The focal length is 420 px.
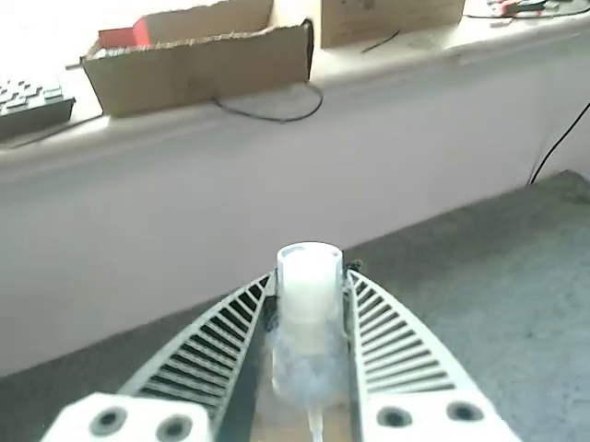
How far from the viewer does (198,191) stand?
0.450m

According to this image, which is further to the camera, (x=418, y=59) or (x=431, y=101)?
(x=431, y=101)

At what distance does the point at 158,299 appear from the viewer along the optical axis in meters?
0.512

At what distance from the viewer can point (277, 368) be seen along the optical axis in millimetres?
125

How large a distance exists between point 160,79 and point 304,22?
0.125 m

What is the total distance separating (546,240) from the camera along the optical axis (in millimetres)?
580

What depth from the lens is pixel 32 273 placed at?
427 millimetres

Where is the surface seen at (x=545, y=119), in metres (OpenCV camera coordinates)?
(0.366, -0.149, 0.610)

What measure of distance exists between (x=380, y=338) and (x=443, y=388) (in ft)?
0.065

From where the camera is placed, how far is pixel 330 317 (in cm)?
12.4

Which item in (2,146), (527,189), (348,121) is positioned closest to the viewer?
(2,146)

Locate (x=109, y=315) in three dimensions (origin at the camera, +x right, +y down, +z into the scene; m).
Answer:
(-0.220, 0.112, 0.494)

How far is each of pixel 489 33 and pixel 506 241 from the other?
27.8cm

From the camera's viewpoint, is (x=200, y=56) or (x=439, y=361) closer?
(x=439, y=361)

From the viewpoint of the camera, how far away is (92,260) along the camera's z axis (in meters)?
0.446

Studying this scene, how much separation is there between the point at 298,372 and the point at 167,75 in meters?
0.289

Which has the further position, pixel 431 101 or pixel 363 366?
pixel 431 101

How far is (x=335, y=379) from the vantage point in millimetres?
124

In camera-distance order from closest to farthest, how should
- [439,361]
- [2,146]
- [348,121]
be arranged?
1. [439,361]
2. [2,146]
3. [348,121]

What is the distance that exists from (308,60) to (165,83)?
0.121m

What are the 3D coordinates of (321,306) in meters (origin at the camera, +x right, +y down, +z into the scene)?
(0.008, 0.025, 0.123)

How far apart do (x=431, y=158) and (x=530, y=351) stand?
261 millimetres

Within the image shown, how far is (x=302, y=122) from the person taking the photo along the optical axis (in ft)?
1.484
